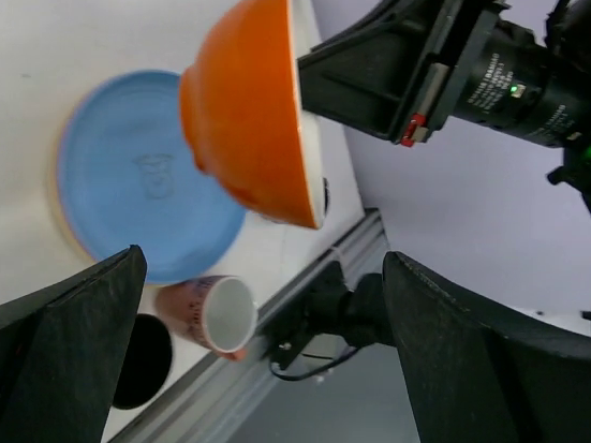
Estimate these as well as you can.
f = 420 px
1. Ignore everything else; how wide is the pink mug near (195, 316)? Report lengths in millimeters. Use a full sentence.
The estimated width of the pink mug near (195, 316) is 63 mm.
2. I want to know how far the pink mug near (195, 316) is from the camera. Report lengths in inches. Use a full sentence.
The estimated depth of the pink mug near (195, 316) from the camera is 14 in.
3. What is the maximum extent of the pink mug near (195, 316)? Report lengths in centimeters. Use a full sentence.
The longest side of the pink mug near (195, 316) is approximately 9 cm.
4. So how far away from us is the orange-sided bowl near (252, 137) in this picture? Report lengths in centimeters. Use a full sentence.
The orange-sided bowl near (252, 137) appears at a camera distance of 16 cm.
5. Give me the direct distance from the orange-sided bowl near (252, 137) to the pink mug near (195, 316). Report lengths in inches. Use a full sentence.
The Euclidean distance from the orange-sided bowl near (252, 137) to the pink mug near (195, 316) measures 10 in.
